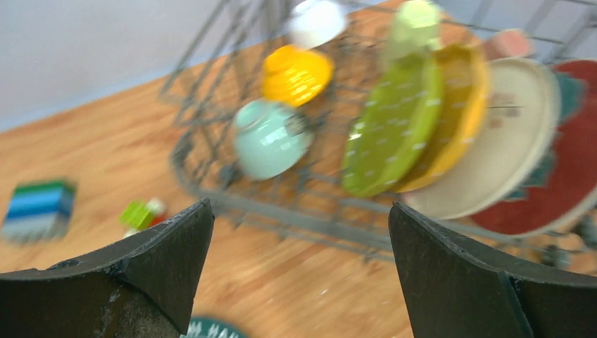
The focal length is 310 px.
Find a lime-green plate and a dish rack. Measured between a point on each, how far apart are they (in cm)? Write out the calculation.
Lime-green plate: pixel (392, 129), depth ~ 36.5 cm
Dish rack: pixel (305, 203), depth ~ 46.0 cm
Difference across the image ~ 14.3 cm
Depth difference = 46.0 - 36.5 = 9.5 cm
Distance = sqrt(difference across the image**2 + depth difference**2) = sqrt(14.3**2 + 9.5**2) = 17.2 cm
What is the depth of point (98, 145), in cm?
50.4
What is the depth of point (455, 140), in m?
0.29
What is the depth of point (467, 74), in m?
0.31
